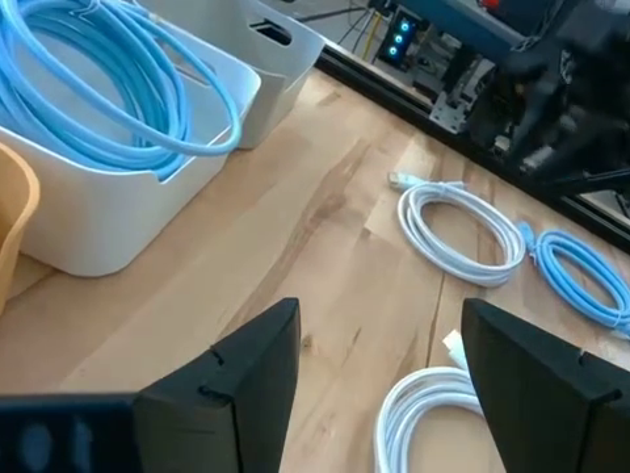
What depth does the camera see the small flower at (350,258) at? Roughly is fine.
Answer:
I'd need a view that shows the small flower, and this one doesn't.
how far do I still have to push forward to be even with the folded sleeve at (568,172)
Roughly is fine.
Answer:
I'd need a view that shows the folded sleeve, and this one doesn't.
